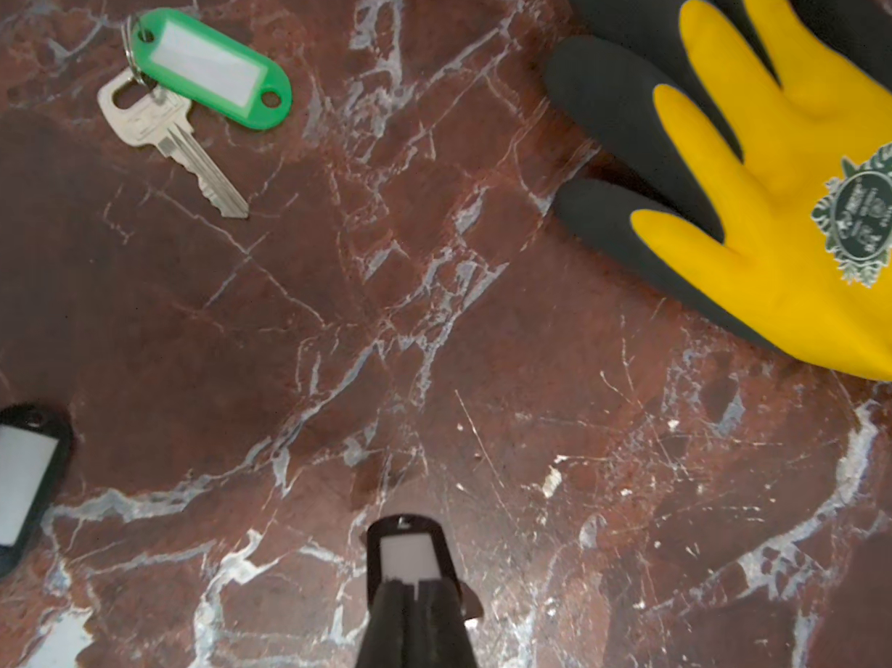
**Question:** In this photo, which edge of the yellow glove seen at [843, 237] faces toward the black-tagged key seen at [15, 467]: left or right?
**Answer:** left

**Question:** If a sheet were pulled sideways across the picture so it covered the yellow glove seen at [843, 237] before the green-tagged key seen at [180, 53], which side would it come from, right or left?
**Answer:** right

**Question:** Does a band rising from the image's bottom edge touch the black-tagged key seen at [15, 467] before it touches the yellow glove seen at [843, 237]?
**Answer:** yes

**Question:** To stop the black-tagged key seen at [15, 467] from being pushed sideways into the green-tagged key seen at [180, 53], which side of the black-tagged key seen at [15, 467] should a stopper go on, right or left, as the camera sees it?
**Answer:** right

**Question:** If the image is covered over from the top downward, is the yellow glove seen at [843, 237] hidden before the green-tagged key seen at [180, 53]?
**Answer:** no

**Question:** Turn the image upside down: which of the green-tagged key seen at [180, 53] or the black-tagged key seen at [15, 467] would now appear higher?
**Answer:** the black-tagged key

